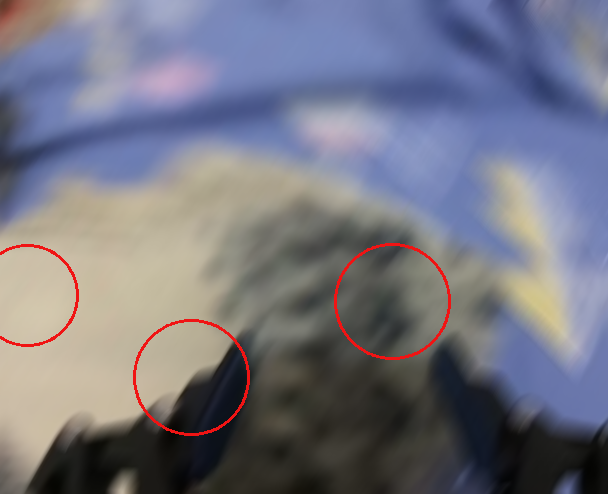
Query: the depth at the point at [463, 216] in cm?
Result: About 17.8 cm.
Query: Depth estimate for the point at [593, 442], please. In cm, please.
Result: Roughly 4.9 cm.
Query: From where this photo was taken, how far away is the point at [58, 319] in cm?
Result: It's about 14.6 cm away.
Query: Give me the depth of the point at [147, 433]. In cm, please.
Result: Roughly 6.8 cm.
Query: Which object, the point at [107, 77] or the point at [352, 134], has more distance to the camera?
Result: The more distant is the point at [107, 77].
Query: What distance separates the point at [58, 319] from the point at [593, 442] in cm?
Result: Approximately 23.0 cm.
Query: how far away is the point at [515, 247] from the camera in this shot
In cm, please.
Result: Estimated at 16.1 cm.
